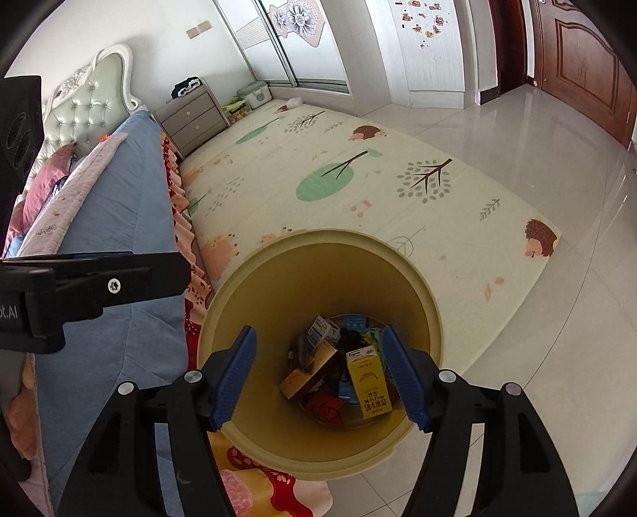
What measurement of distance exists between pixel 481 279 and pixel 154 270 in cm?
58.0

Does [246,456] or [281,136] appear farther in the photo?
[281,136]

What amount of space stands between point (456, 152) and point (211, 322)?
897 mm

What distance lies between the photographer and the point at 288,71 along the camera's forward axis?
116.5 cm

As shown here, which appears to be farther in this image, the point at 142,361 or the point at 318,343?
the point at 318,343

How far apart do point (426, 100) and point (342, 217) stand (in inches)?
32.47

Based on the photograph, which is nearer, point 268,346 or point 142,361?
point 142,361

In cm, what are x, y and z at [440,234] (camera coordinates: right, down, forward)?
(30.9, -8.3, 55.5)

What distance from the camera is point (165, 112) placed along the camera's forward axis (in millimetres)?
1157

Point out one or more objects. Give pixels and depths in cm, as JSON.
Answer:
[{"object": "yellow milk carton", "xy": [368, 381], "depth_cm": 33.8}]

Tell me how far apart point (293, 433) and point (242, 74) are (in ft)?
7.498

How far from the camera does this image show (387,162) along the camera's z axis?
2.461 feet

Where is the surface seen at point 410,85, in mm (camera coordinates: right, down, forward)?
(437, -851, 845)

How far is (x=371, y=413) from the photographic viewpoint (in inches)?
13.14

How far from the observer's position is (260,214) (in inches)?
31.19

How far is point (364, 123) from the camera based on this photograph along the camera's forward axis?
3.080 ft

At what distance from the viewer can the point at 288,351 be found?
1.528 feet

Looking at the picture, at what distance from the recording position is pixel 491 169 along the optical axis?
620mm
